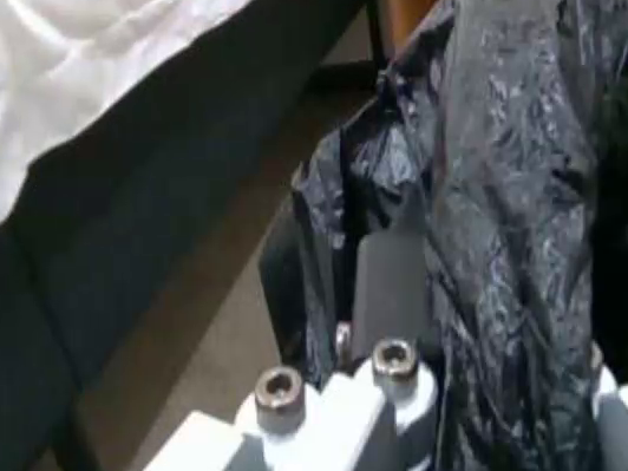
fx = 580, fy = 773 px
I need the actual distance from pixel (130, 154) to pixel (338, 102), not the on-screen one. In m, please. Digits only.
0.875
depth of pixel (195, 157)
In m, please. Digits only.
0.594
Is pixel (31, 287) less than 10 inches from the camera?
No.
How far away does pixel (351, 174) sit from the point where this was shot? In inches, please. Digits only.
5.4
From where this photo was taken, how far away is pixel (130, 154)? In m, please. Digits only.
0.502
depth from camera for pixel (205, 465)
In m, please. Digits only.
0.082
